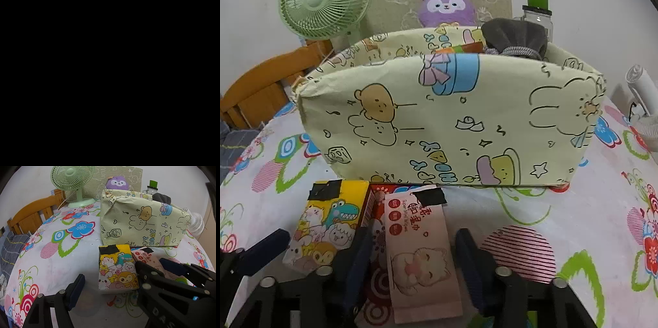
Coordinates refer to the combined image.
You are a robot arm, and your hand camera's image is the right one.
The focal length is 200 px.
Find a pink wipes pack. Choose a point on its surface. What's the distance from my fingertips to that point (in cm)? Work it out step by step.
Where the fingertips would meet: at (415, 237), depth: about 12.9 cm
Pink wipes pack: at (420, 251), depth: about 11.5 cm
Forward = object depth - fingertip depth = 11.5 - 12.9 = -1.4 cm
Right of the fingertips: about 0.3 cm
Down from the fingertips: about 0.5 cm
Distance = sqrt(forward^2 + right^2 + down^2) = sqrt((-1.4)^2 + 0.3^2 + 0.5^2) = 1.5 cm
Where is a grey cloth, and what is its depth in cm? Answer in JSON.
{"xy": [515, 38], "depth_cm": 11.1}
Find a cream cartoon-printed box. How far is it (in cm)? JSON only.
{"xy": [447, 122], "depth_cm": 10.4}
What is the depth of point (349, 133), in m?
0.123
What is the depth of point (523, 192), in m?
0.140
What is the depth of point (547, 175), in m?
0.122
